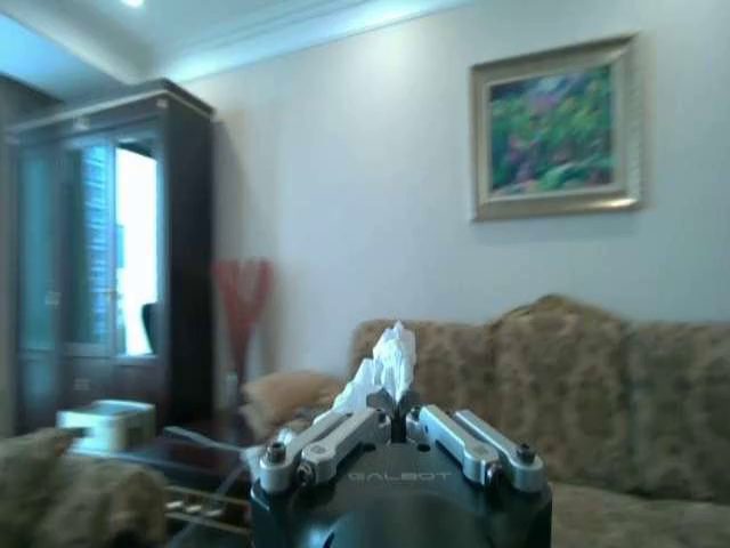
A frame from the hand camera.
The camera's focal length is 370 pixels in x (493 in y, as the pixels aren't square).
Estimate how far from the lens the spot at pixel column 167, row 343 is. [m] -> Around 2.308m.
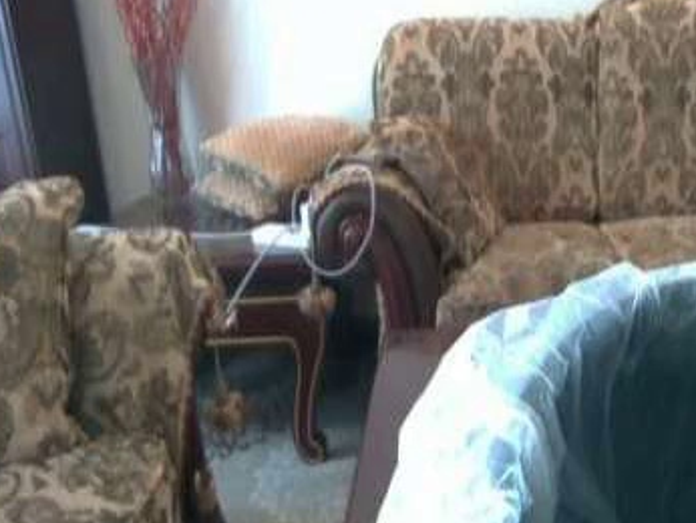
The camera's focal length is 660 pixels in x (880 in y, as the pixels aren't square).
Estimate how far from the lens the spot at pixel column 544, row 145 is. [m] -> Around 2.206m.
